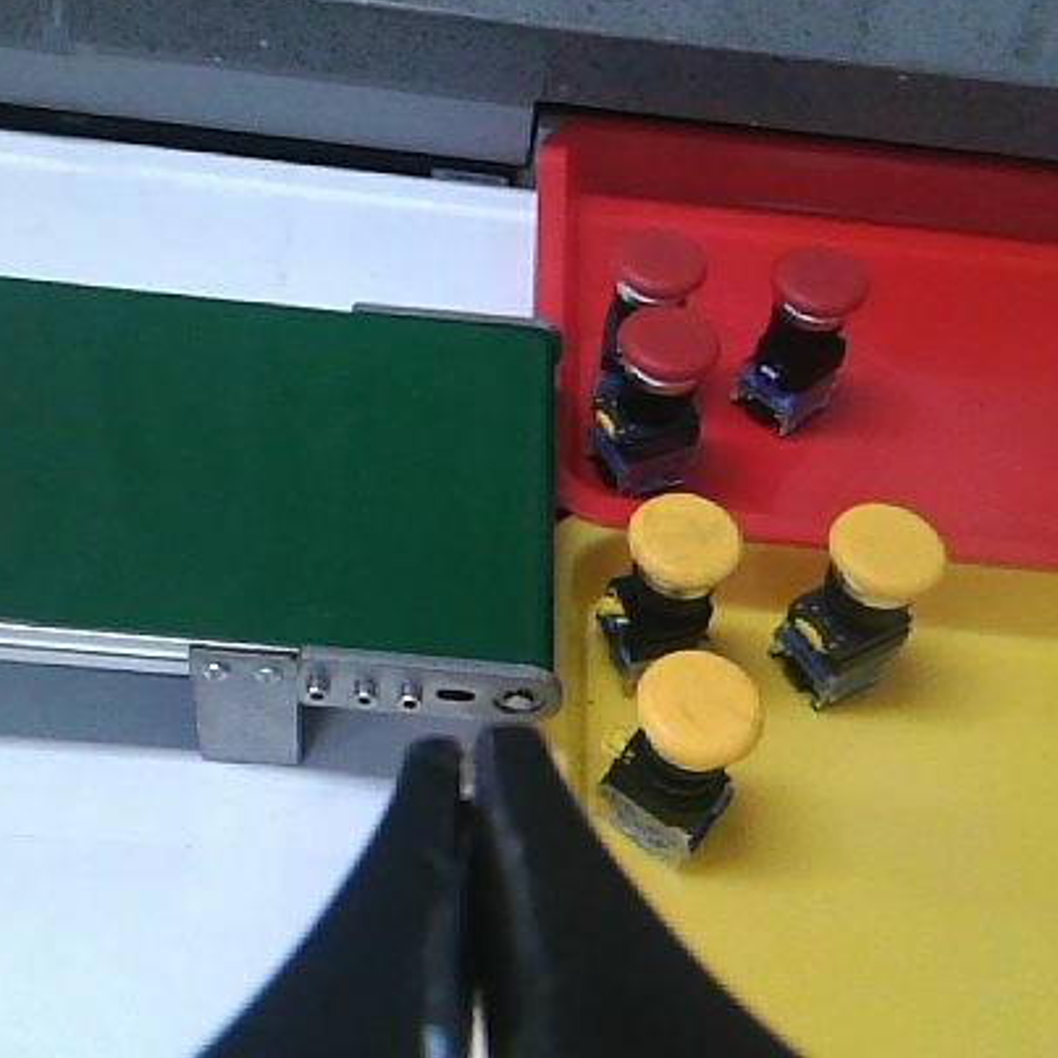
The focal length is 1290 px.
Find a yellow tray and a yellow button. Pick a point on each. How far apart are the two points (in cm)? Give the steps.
Yellow tray: at (1009, 886), depth ~ 43.4 cm
Yellow button: at (699, 702), depth ~ 38.3 cm
Gap across the image ~ 13.1 cm
Depth gap = 43.4 - 38.3 = 5.1 cm
Total distance = sqrt(gap across the image**2 + depth gap**2) = sqrt(13.1**2 + 5.1**2) = 14.1 cm
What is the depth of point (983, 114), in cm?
59.3
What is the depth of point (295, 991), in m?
0.07
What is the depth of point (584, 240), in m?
0.63
